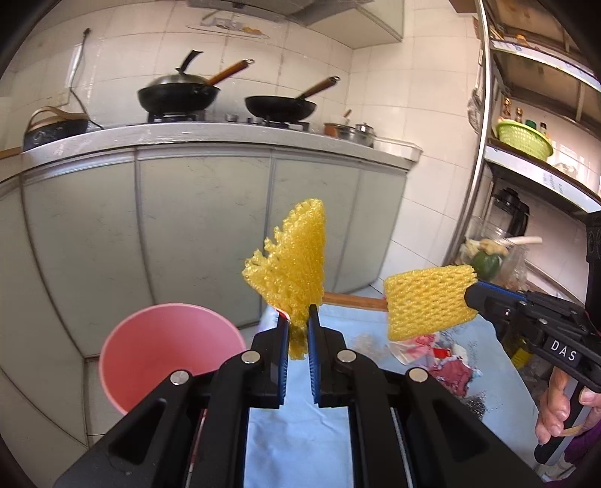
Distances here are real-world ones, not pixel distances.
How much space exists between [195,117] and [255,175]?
0.359 metres

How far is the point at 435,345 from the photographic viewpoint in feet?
1.100

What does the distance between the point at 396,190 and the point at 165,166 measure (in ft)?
3.366

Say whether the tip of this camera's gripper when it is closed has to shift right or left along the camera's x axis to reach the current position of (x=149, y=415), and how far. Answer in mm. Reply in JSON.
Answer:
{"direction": "left", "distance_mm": 45}

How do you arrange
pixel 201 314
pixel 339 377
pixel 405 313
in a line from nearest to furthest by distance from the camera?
pixel 339 377 < pixel 405 313 < pixel 201 314

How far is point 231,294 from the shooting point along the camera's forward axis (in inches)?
31.73

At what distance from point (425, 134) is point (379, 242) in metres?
0.634

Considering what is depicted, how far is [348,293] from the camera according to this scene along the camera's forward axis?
1264mm

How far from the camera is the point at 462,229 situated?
0.559 m

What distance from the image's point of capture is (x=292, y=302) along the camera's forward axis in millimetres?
104

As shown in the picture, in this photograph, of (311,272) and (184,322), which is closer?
(311,272)

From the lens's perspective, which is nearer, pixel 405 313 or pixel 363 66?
pixel 405 313

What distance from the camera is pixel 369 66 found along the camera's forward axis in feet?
3.455

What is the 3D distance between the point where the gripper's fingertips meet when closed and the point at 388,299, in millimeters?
84

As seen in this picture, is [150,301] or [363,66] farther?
[363,66]

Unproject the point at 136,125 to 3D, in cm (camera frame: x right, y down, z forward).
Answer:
(-38.7, -31.0, 38.7)

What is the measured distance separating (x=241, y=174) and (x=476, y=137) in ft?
3.322

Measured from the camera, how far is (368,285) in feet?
4.589

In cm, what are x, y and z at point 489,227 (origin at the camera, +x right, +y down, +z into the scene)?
(57.8, -8.4, 52.1)

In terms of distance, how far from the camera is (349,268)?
44.82 inches

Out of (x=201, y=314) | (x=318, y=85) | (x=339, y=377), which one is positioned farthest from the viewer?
(x=318, y=85)

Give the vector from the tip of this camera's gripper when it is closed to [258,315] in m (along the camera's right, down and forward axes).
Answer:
(-0.167, 0.214, 0.801)

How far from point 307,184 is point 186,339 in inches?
24.14

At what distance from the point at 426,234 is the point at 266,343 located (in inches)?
46.46

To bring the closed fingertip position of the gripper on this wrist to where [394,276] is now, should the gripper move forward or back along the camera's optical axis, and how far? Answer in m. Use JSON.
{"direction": "forward", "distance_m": 0.041}

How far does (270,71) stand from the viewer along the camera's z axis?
96.1 cm

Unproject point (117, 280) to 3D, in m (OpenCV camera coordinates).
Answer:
(-0.539, 0.076, 0.532)
